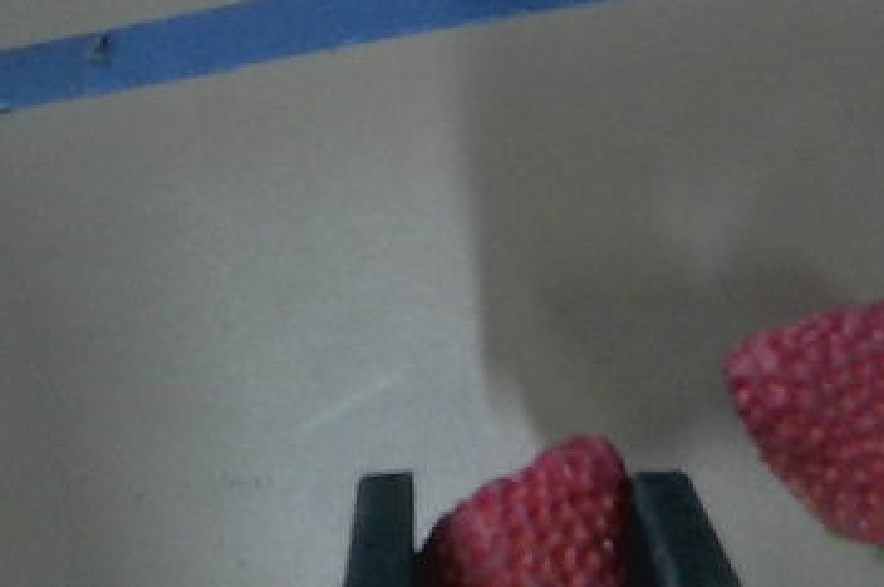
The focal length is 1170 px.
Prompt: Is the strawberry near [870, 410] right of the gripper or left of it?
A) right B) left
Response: A)

